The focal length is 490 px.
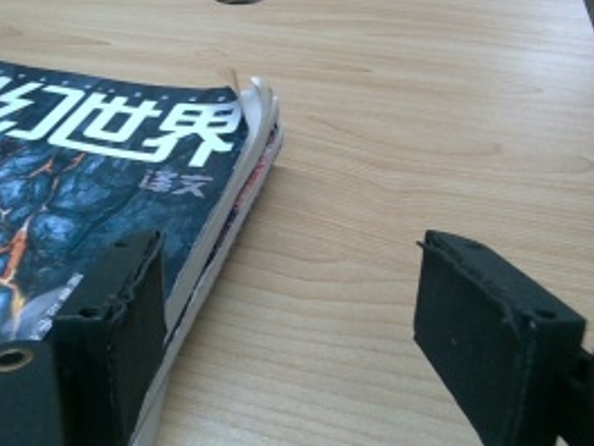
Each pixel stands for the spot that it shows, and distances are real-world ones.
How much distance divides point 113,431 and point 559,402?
0.07 meters

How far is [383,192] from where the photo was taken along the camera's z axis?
22.8 cm

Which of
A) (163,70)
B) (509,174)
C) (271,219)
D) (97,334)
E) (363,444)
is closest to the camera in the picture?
(97,334)

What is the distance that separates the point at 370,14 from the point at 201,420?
0.993ft

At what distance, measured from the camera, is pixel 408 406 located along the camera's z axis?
0.16 m

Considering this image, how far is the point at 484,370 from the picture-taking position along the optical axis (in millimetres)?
82

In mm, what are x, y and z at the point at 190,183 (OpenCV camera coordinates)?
(-39, -14, 176)

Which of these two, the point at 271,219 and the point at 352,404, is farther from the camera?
the point at 271,219

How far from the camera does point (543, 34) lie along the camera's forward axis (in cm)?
33.8

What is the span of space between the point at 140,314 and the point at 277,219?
136 millimetres

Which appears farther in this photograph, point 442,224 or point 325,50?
point 325,50

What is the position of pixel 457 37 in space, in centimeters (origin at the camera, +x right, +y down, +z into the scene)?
(10.4, -12.1, 33.4)

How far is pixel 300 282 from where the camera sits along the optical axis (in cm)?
19.1

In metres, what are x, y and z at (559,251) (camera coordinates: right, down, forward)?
(0.105, 0.012, 0.208)

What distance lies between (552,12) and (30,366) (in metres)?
0.40

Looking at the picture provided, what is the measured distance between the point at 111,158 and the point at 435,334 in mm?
144

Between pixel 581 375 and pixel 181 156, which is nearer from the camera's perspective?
pixel 581 375

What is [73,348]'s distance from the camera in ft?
0.22

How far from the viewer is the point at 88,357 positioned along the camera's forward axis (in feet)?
0.22

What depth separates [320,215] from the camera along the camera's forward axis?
0.22 meters

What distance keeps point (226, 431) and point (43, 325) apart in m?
0.07

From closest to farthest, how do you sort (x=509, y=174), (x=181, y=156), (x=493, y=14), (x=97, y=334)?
1. (x=97, y=334)
2. (x=181, y=156)
3. (x=509, y=174)
4. (x=493, y=14)

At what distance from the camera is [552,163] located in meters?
0.25
